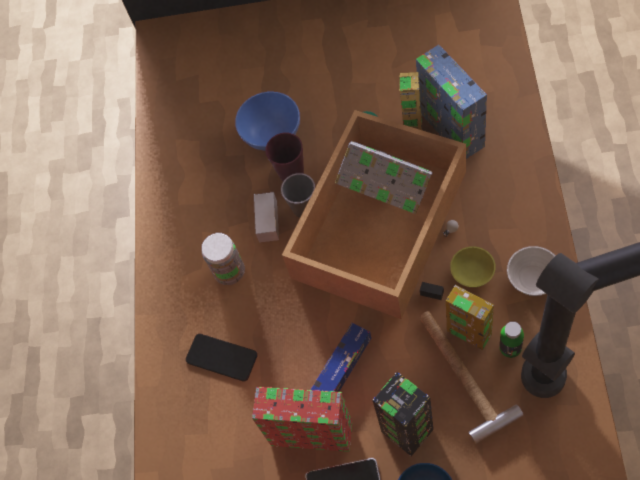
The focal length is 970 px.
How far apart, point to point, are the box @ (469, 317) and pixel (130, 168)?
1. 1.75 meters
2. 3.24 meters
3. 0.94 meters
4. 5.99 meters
1
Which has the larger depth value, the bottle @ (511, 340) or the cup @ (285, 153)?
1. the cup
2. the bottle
1
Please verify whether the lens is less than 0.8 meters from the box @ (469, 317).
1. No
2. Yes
1
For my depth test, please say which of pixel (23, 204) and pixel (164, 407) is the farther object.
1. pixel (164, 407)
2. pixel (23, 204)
2
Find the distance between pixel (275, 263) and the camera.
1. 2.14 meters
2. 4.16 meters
1
